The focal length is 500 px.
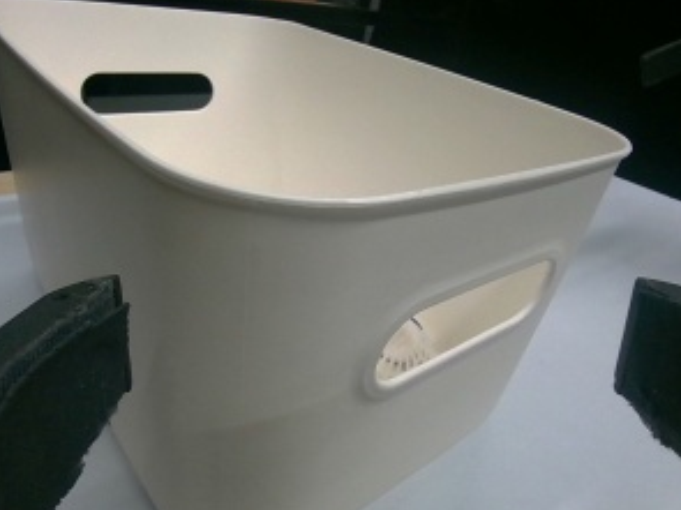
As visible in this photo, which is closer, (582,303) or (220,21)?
(220,21)

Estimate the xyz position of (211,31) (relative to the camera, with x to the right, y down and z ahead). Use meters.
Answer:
(-0.083, -0.143, 0.319)

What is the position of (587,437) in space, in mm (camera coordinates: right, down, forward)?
(127, 94, 259)

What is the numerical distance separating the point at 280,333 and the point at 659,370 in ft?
0.24

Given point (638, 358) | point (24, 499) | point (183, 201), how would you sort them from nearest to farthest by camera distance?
point (24, 499)
point (638, 358)
point (183, 201)

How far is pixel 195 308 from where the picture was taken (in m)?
0.11

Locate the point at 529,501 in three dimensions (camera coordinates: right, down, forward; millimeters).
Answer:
(83, 108, 219)

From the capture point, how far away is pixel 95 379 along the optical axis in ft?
0.24

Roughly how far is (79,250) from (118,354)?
11.2 centimetres

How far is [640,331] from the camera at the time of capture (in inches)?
3.10

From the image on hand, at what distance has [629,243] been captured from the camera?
1.600ft

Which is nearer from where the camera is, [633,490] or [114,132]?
[114,132]

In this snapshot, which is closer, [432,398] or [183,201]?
[183,201]

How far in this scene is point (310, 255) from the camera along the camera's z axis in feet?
0.34

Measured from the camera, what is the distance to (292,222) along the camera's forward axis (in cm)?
9.8

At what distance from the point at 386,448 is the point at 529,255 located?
0.284 ft

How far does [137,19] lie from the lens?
290mm

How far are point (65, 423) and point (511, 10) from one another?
3.803 ft

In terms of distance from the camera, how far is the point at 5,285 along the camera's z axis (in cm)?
30.0

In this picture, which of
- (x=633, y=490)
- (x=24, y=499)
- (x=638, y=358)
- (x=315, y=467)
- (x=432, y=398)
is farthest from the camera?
(x=633, y=490)

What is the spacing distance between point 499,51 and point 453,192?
1078 mm

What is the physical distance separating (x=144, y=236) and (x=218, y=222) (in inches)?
1.12

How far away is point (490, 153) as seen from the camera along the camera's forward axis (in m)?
0.24
